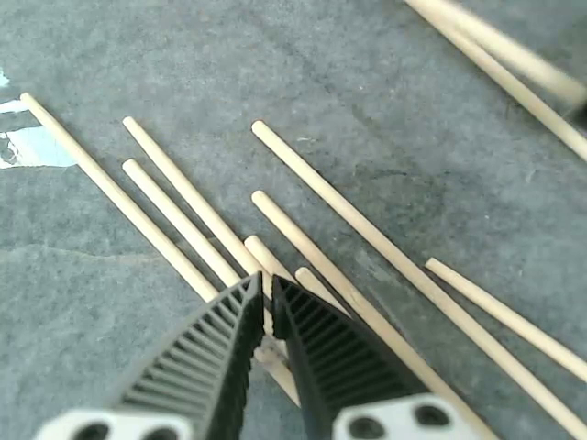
Depth reading at the spot at x=185, y=359 (inches)? Digits only. Answer: 3.6
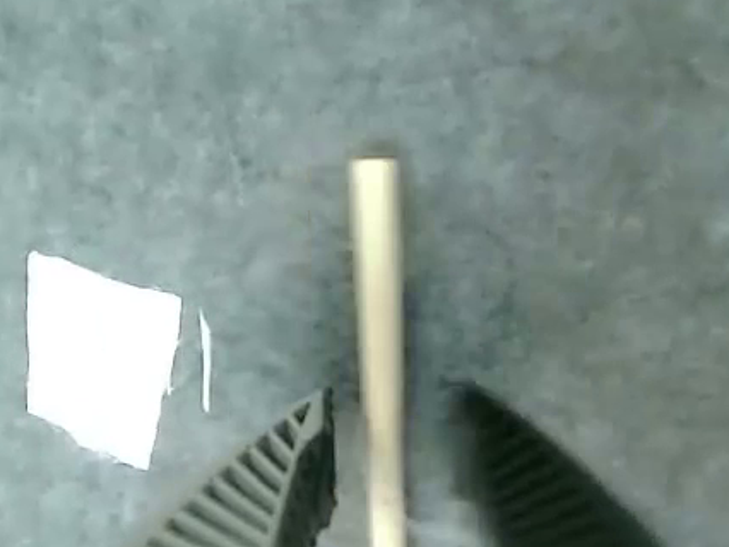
Depth reading at the spot at x=545, y=294 (inches)? Digits only. Answer: 4.6
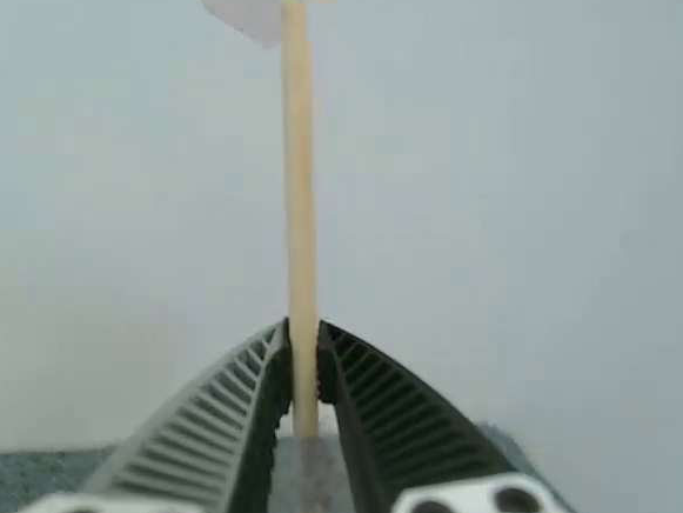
Depth reading at the spot at x=442, y=270 (inches)? Digits only. Answer: 22.0
